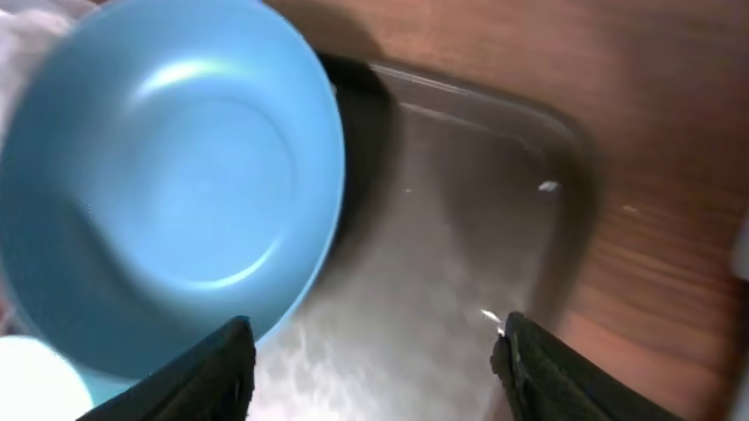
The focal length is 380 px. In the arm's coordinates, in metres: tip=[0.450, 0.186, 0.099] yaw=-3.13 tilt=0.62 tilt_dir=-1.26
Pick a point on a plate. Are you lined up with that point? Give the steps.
Plate: pixel (164, 176)
Going straight down, the gripper lands at: (414, 307)
Gap right in the picture: about -0.157 m
Gap up in the picture: about 0.077 m
Picture right, in the arm's axes = (cos(yaw), sin(yaw)) = (cos(-3.13), sin(-3.13)) = (-1.000, -0.012)
Picture up, in the arm's axes = (-sin(yaw), cos(yaw)) = (0.012, -1.000)
Move = gap right * picture right + gap up * picture up = -0.157 * (-1.000, -0.012) + 0.077 * (0.012, -1.000) = (0.158, -0.075) m
New position = tip + move = (0.450, 0.186) + (0.158, -0.075) = (0.608, 0.111) m
Distance to move = sqrt(0.158^2 + (-0.075)^2) = 0.175 m
Lined up (within 0.02 m)? 0.175 >= 0.02, so no
